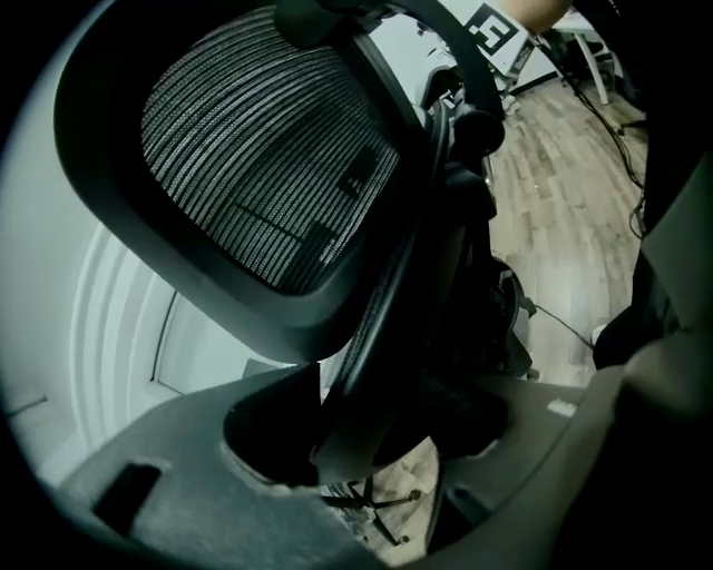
- nearest pick (the point at (232, 341), the point at (511, 239)): The point at (511, 239).
- camera depth of the point at (509, 213): 906 mm.
- the point at (511, 239) ↔ the point at (509, 213) distance: 238 mm.
